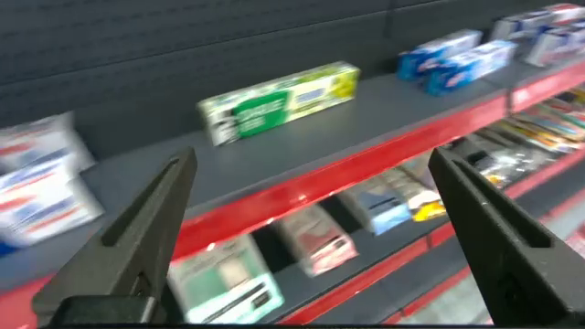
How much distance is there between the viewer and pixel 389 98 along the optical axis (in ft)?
1.550

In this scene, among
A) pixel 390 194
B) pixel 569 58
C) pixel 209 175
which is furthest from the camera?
pixel 390 194

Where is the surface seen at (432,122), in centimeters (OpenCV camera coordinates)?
(19.5, -6.7, 41.9)

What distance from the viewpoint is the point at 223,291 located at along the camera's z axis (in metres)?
0.598

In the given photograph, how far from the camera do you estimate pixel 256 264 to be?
634 millimetres

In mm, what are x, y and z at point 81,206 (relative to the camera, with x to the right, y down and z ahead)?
(-202, 34, 286)

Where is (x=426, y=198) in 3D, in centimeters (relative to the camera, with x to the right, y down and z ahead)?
(36.7, 7.6, 83.0)

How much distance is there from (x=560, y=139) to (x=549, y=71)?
703 mm

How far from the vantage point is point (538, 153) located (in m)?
0.983

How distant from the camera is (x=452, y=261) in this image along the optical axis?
1.149 metres

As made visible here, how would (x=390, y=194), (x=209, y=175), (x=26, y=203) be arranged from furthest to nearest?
(x=390, y=194), (x=209, y=175), (x=26, y=203)

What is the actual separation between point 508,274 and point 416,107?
0.400 metres

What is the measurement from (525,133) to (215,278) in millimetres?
1128

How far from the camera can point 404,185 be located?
856 millimetres

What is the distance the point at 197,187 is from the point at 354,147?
0.629 ft

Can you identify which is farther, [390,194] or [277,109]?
[390,194]

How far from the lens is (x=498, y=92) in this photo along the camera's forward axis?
477mm

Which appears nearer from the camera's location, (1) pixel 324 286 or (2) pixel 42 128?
(2) pixel 42 128

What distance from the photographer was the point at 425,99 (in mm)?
464

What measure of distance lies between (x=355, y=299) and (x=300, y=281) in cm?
46.3

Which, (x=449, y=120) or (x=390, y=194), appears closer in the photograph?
(x=449, y=120)

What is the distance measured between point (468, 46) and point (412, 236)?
0.461 m

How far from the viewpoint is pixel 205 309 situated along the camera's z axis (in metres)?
0.579
